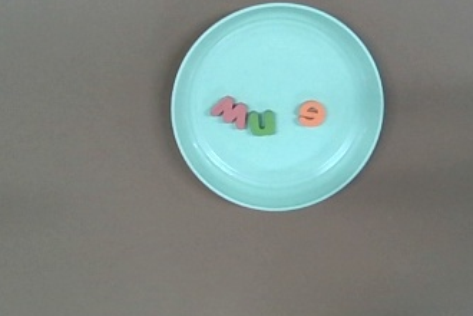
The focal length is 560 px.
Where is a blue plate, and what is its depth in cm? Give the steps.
Pixel: (274, 58)
Edge pixels: (202, 181), (351, 32)
Size in the image = sqrt((351 - 202)**2 + (181 - 32)**2) = 211 px
Physical size ~ 19.8 cm
Depth = focal length * physical size / size in the image = 560 * 19.8 / 211 = 52.5 cm
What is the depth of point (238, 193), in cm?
54.6
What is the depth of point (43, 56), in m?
0.513
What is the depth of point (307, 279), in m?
0.596
